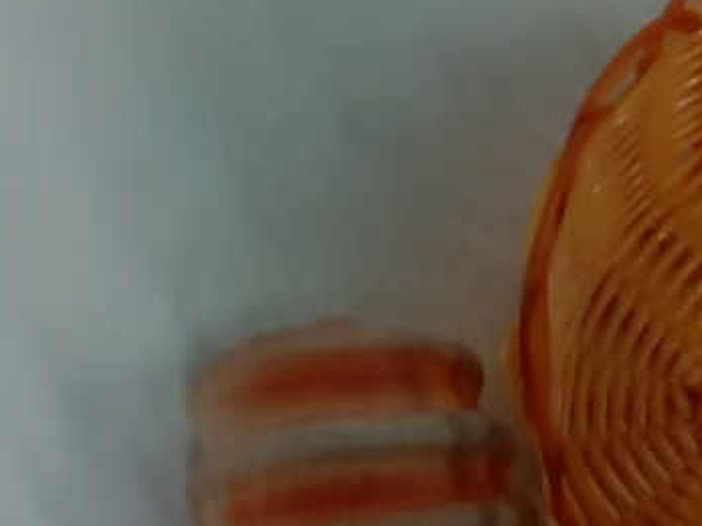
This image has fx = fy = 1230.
I want to know how far the point at <401, 508> is from the camera. (Unit: cm) Roughly is fine. Use a full sentence.
The z-distance from the camera to the point at <401, 508> is 19 cm.
How far does the point at <298, 322> lie from the point of view of this shot (cm)? Roughly is fine. Use a full sentence.
From where the picture was taken, the point at <298, 322> is about 24 cm away.
distance from camera to the point at <373, 104> (cm)? Roughly is fine. Use a full sentence.
Judging by eye, the point at <373, 104> is 27 cm from the camera.
